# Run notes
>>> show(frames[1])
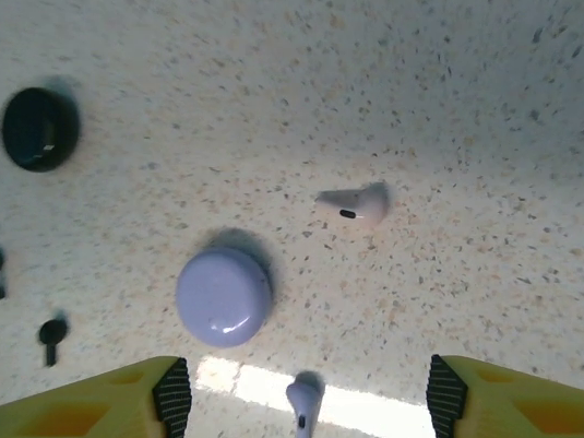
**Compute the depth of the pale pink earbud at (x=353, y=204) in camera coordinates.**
196 millimetres

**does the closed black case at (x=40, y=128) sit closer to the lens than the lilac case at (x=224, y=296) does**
no

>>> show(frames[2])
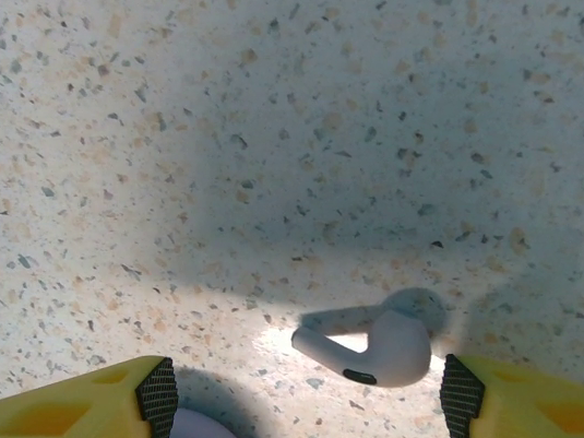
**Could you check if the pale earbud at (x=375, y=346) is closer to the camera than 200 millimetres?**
yes

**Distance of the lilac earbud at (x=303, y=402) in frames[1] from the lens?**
202 millimetres

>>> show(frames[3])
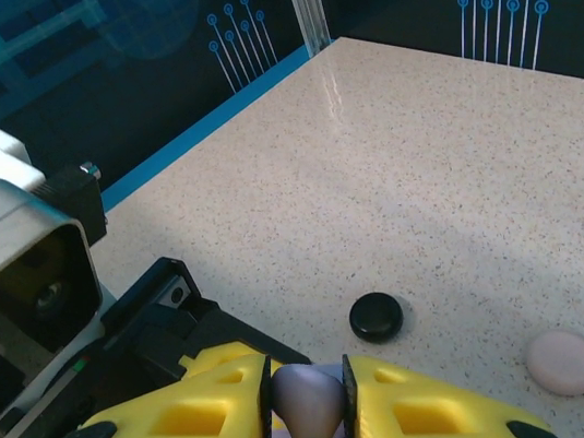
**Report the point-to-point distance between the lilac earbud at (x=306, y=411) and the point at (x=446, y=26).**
696 millimetres

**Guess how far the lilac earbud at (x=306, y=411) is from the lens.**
84 millimetres

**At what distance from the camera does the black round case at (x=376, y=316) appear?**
384 millimetres

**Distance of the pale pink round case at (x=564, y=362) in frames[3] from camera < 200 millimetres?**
no

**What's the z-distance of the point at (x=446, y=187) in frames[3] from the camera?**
488 millimetres

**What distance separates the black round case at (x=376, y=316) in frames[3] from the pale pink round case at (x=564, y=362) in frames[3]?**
147 millimetres

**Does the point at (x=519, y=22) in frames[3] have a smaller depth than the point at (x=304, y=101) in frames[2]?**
no

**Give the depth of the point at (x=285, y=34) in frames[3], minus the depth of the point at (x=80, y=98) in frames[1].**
585 millimetres

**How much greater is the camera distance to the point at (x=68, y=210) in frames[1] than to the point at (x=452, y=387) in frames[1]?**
183 millimetres

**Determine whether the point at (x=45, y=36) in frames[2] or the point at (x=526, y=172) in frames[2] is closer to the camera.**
the point at (x=526, y=172) in frames[2]

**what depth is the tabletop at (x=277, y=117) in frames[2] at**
99 millimetres

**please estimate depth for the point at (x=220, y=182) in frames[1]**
224 millimetres

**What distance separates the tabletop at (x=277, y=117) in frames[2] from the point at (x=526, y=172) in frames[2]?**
55 millimetres

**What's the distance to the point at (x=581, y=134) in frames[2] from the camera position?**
81 millimetres

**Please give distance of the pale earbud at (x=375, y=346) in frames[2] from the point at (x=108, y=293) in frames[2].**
79 millimetres

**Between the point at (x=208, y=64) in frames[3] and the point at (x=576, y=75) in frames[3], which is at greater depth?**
the point at (x=208, y=64) in frames[3]

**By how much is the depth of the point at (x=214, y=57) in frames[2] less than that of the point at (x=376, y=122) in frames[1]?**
94 millimetres

